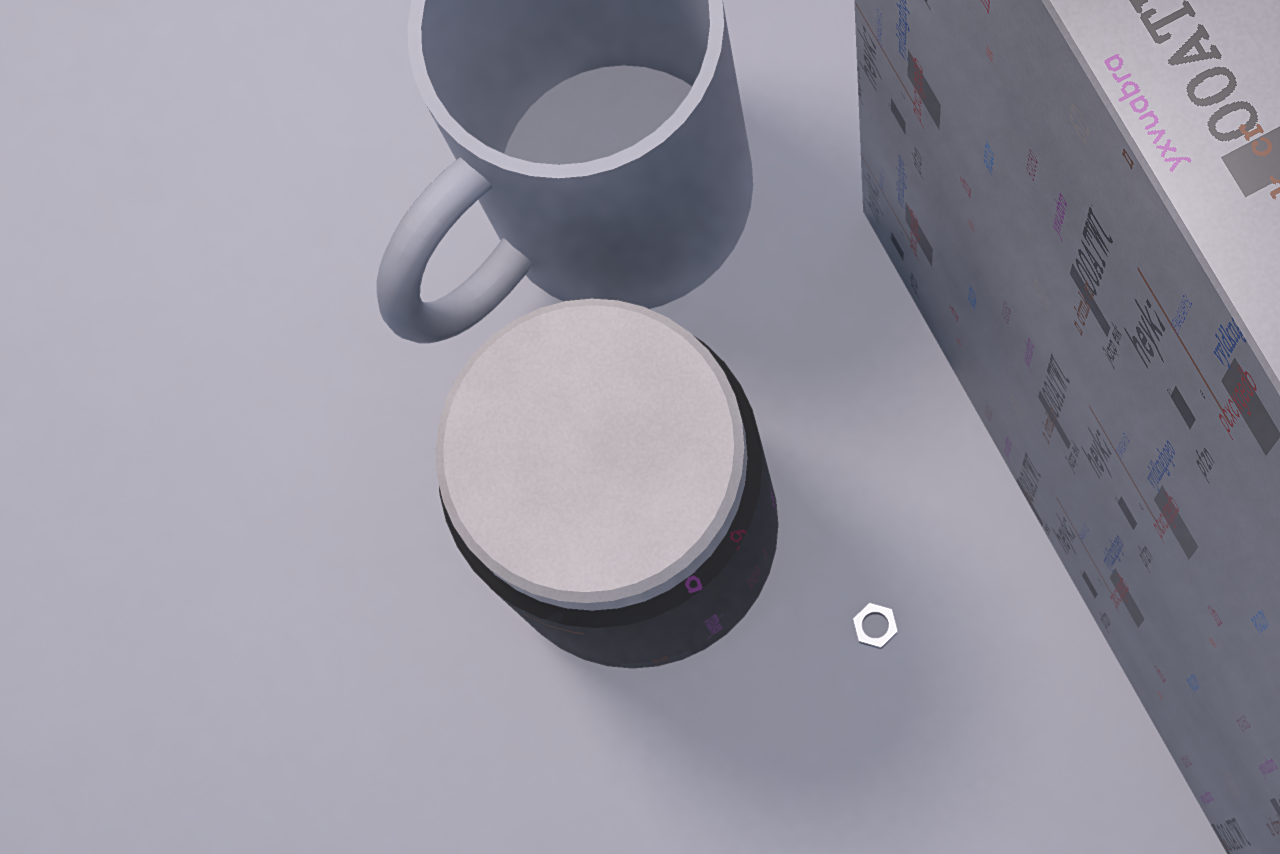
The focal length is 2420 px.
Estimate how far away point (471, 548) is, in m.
0.51
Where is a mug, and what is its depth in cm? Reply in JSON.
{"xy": [571, 113], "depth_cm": 63.1}
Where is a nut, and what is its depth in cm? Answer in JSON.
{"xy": [871, 611], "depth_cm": 59.4}
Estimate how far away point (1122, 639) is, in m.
0.57
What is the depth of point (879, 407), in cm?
61.0
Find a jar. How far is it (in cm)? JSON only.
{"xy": [608, 482], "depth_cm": 50.9}
